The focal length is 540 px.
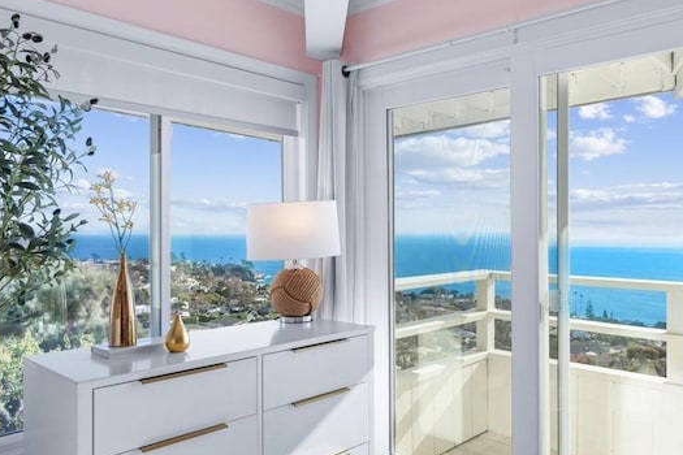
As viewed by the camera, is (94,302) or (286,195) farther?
(286,195)

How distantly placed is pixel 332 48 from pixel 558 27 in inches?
47.8

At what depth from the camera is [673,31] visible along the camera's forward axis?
1.95 metres

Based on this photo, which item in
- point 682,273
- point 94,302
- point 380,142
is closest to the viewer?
point 682,273

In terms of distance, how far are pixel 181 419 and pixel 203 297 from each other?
93 cm

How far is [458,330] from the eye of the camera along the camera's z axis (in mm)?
2662

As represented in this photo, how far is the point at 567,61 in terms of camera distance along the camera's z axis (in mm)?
2214

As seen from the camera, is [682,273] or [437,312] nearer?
[682,273]

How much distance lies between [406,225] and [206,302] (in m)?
1.10

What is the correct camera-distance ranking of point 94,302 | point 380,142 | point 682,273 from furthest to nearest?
point 380,142, point 94,302, point 682,273

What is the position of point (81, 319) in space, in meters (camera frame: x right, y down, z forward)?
(-1.10, 0.39, 2.32)

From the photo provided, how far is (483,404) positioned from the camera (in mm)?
2549

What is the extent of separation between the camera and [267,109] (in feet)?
9.55

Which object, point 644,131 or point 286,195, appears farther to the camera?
point 286,195

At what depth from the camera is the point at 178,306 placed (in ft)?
8.67

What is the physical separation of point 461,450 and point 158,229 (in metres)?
1.81

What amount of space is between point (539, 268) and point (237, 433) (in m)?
1.40

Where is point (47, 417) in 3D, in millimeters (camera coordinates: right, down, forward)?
(-957, 622, 1794)

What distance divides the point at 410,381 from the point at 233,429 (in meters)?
1.14

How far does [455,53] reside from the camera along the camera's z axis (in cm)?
255

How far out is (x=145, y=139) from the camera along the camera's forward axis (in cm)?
251

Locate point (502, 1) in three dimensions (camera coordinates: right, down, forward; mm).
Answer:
(720, -1006, 2408)

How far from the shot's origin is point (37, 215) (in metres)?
2.14
